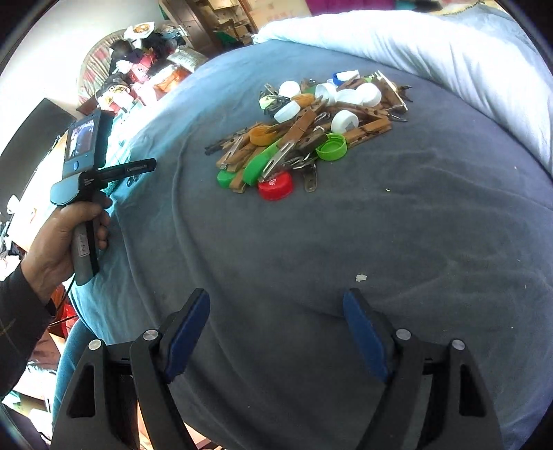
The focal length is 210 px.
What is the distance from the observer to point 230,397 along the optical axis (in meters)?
0.10

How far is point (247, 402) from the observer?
0.10 metres

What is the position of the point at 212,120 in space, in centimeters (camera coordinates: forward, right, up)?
(32.2, -11.2, 20.0)

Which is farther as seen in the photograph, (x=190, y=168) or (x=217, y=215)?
(x=190, y=168)

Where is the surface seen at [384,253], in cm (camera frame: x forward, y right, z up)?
(12.2, 6.9, -1.2)

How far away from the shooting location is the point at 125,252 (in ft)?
0.68

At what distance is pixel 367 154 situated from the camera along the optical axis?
0.17 meters

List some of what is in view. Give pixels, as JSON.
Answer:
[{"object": "white duvet", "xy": [432, 45]}]

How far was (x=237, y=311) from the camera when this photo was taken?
0.14 meters

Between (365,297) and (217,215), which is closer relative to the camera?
(365,297)

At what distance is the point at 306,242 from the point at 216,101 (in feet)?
1.35

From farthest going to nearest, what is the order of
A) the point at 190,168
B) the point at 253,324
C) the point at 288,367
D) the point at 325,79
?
the point at 325,79, the point at 190,168, the point at 253,324, the point at 288,367

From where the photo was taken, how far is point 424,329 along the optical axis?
0.09m

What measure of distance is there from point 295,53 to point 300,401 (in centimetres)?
71.8

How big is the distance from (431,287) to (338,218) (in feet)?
0.26

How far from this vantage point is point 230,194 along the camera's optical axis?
200 millimetres

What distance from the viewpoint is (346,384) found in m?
0.09

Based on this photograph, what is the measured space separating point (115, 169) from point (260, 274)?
19.9 centimetres
